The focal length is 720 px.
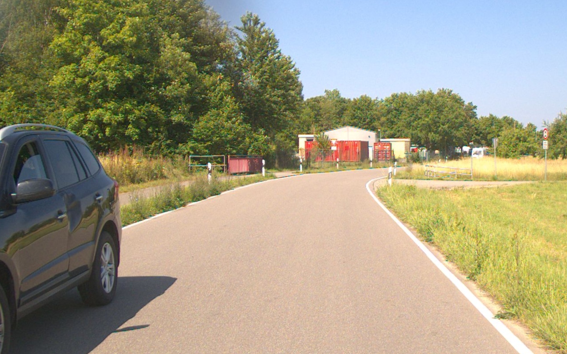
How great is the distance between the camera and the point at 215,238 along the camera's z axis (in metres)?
13.2

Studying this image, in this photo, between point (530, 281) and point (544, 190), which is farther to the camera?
point (544, 190)

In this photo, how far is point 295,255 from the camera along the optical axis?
35.3ft

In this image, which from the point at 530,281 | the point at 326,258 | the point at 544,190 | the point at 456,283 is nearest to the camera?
the point at 530,281

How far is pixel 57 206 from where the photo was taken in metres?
6.28

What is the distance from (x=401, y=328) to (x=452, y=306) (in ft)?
3.71

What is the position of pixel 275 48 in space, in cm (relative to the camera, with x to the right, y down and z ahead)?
(-72, -1074, 6286)

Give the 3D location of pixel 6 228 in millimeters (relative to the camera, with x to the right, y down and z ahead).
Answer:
(-2036, 357, 5538)

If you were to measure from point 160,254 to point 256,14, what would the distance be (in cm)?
5477

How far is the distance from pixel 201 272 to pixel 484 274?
3.57 metres

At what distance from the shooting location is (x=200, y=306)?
7.30 m

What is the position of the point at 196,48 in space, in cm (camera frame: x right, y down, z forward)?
(-652, -926, 5475)

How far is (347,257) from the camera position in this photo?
415 inches

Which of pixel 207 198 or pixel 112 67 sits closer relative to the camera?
pixel 207 198

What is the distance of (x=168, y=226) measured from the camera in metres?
15.5

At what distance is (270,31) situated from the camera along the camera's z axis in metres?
63.6

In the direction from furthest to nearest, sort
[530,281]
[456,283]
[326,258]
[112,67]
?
1. [112,67]
2. [326,258]
3. [456,283]
4. [530,281]

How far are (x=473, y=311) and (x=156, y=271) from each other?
432 cm

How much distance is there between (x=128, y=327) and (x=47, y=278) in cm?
85

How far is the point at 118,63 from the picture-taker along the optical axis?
44216 millimetres

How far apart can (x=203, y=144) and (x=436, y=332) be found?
4128 cm

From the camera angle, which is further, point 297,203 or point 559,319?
point 297,203

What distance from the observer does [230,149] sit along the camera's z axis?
1875 inches
